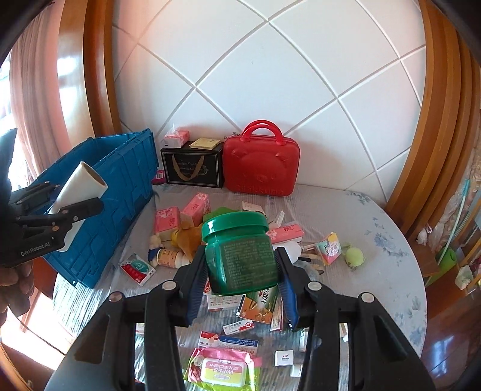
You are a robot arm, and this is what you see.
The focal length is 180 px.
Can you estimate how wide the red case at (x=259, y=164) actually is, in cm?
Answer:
29.2 cm
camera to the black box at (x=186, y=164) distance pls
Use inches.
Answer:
30.6 in
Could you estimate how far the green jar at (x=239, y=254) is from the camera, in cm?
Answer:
8.8 cm
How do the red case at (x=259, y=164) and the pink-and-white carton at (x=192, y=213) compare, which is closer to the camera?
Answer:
The pink-and-white carton
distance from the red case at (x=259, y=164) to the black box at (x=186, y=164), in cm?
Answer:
32.7 cm
